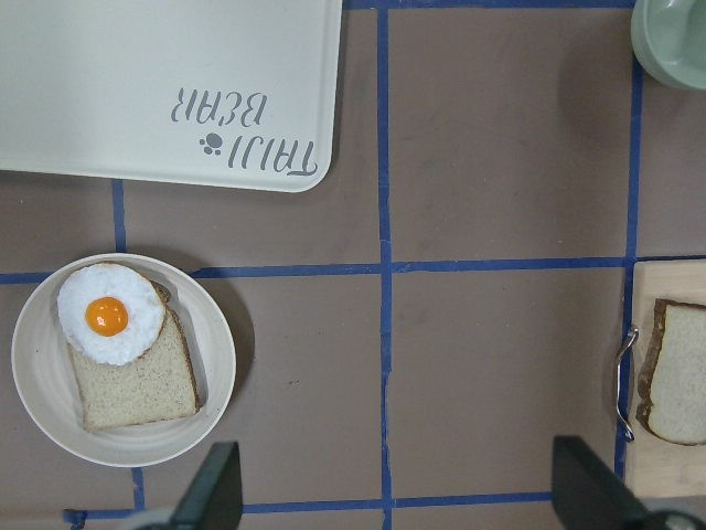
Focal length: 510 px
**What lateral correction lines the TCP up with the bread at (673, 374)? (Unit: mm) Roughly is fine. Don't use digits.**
Two hundred eighty-seven millimetres right

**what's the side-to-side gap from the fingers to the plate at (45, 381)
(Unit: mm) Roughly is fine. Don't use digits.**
Three hundred one millimetres left

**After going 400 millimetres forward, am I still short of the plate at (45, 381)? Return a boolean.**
False

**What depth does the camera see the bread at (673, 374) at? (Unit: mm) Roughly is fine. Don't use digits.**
Four hundred eighty-two millimetres

